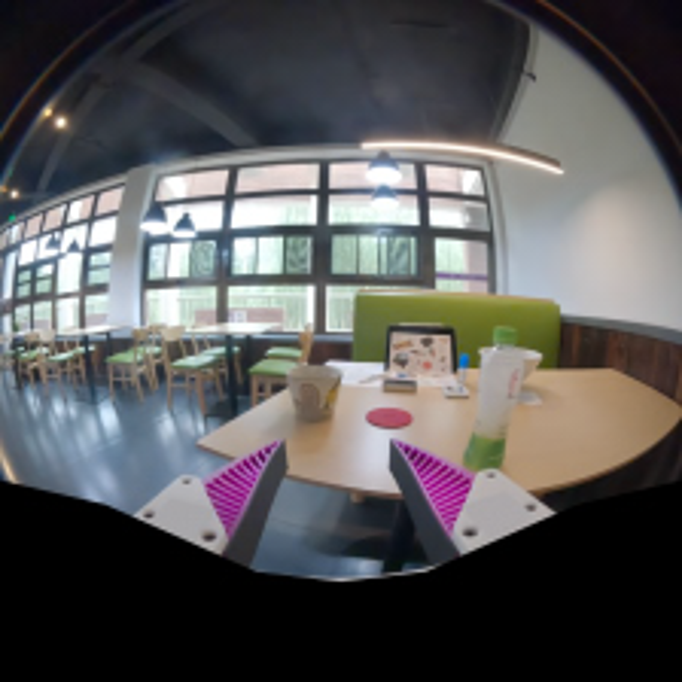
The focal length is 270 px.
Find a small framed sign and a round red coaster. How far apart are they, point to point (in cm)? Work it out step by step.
Small framed sign: pixel (409, 348), depth ≈ 85.5 cm
Round red coaster: pixel (388, 418), depth ≈ 47.4 cm
Gap in the image plane ≈ 18.0 cm
Depth gap = 85.5 - 47.4 = 38.1 cm
Total distance = sqrt(gap in the image plane^2 + depth gap^2) = sqrt(18.0^2 + 38.1^2) = 42.1 cm
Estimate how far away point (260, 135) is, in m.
2.426
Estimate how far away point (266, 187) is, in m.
2.930
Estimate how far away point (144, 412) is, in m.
1.947
